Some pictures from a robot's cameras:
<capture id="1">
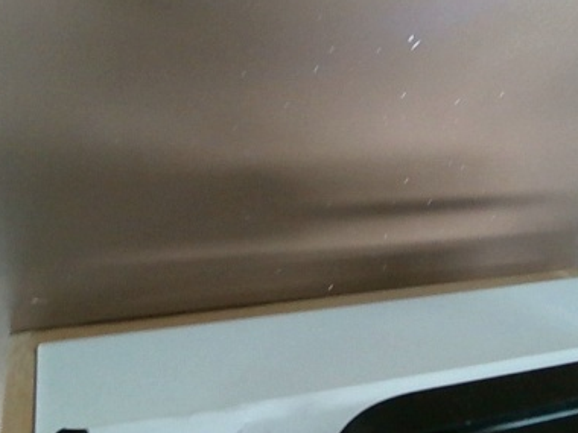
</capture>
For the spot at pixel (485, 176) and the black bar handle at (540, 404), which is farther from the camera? spot at pixel (485, 176)
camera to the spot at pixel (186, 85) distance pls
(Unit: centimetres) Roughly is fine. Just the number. 24
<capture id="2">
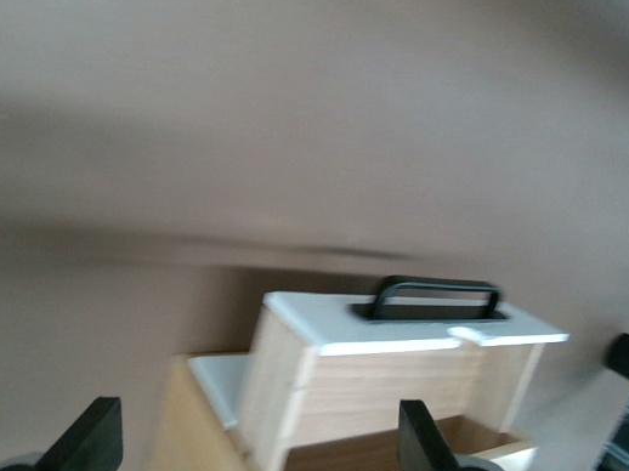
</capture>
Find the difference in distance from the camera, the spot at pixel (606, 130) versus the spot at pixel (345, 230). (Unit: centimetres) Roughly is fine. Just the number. 22
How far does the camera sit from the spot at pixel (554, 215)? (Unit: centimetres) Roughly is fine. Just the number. 67
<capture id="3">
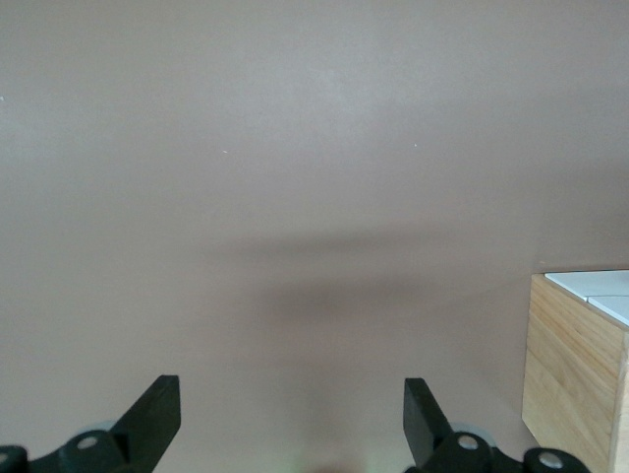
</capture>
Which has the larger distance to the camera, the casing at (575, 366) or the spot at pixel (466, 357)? spot at pixel (466, 357)
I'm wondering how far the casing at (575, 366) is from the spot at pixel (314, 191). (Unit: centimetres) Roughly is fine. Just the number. 40
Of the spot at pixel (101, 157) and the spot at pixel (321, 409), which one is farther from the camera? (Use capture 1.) spot at pixel (101, 157)
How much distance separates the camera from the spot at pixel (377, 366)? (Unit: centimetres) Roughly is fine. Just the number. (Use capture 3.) 63
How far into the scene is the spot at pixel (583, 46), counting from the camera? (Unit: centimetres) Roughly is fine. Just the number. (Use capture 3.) 49
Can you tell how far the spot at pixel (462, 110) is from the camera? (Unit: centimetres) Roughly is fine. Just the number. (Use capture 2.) 49
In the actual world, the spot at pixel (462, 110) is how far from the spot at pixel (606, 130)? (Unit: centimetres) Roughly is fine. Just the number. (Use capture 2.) 32
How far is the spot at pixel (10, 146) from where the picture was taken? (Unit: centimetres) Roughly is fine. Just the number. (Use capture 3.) 54
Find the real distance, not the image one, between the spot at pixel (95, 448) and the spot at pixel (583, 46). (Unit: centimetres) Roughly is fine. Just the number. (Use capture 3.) 64
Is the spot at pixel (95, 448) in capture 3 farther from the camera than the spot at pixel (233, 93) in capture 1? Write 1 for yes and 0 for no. 0
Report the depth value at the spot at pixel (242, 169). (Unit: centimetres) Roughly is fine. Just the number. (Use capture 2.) 37
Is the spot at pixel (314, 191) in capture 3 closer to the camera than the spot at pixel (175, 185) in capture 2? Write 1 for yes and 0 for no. 0
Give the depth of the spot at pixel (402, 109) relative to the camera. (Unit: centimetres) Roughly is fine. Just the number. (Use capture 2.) 44
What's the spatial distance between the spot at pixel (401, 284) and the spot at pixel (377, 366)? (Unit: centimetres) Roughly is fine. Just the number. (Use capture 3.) 15
